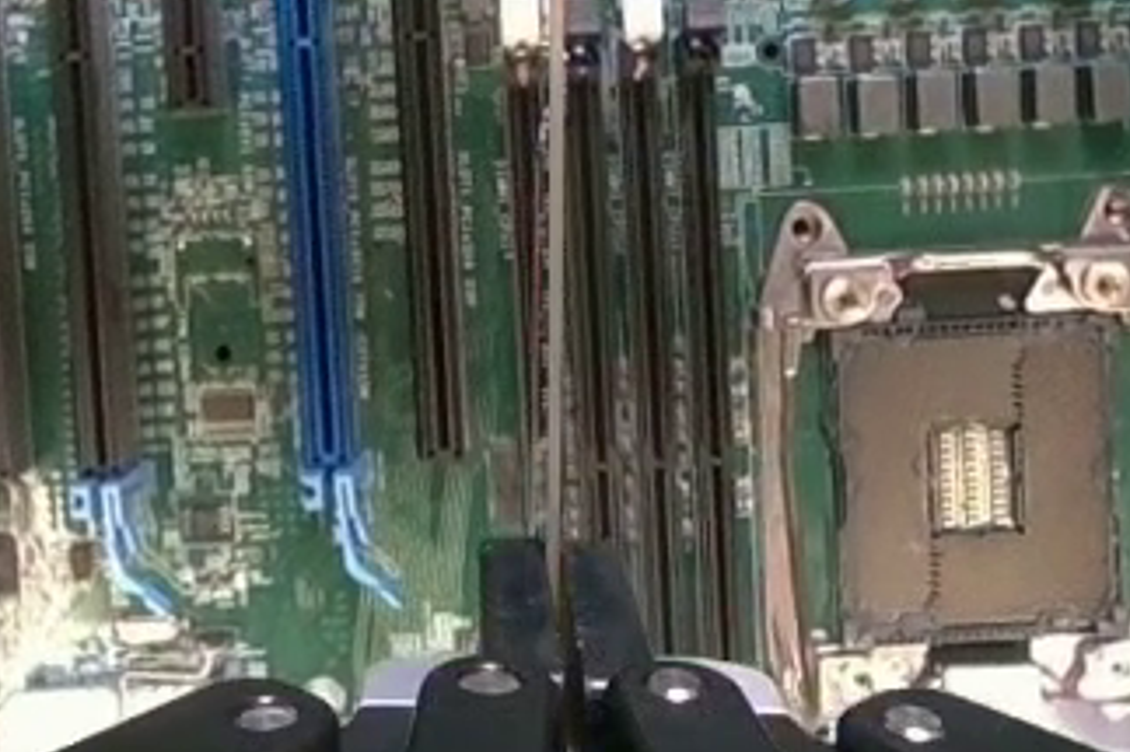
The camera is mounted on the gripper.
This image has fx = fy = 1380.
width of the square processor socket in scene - 49 mm
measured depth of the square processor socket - 247 mm
